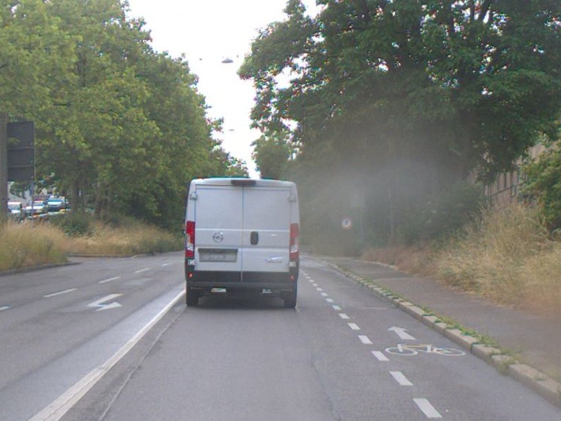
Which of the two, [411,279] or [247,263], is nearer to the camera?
[247,263]

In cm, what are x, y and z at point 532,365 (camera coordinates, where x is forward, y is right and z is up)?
(1178, 255, -149)

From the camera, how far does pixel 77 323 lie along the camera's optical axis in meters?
17.4

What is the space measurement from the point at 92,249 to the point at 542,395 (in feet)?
151

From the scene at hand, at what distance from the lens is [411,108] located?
37.1 meters

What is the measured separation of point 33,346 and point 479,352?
5.40 m

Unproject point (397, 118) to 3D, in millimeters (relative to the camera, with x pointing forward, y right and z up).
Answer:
(37259, 3741, 2824)

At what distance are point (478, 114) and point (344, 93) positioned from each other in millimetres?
7039

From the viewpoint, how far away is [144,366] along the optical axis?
1213 cm

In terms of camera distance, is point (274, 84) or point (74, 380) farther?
point (274, 84)

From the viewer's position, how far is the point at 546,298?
17946 millimetres

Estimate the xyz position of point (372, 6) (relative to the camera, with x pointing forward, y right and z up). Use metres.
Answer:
(40.62, 3.23, 6.79)

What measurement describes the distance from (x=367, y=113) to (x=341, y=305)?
1699cm

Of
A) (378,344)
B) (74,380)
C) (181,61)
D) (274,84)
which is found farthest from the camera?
(181,61)

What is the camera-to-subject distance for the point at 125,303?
21.6 m

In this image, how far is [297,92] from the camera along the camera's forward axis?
40.9 meters

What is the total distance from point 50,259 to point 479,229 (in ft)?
54.4

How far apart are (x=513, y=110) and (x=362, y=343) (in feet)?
102

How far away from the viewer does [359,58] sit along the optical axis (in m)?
37.4

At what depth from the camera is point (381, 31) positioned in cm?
3721

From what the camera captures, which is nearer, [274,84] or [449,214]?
[449,214]

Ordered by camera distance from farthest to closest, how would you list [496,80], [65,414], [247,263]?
[496,80] > [247,263] > [65,414]

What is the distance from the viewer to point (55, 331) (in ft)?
52.7
